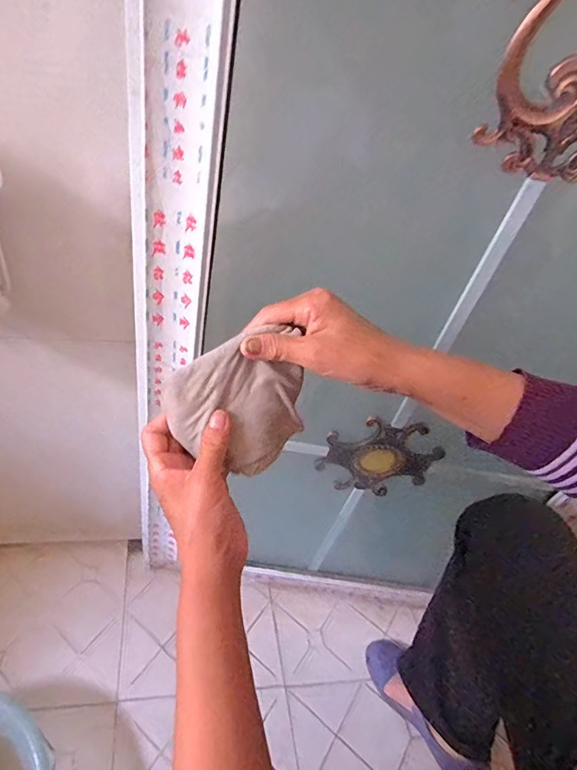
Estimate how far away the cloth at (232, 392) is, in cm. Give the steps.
Opposite edges: (241, 333), (241, 476)
True size ~ 11.7 cm
Size in pixels = 476 - 333 = 143 px
Focal length ~ 430 px
Depth = focal length * true size / size in pixels = 430 * 11.7 / 143 = 35.2 cm
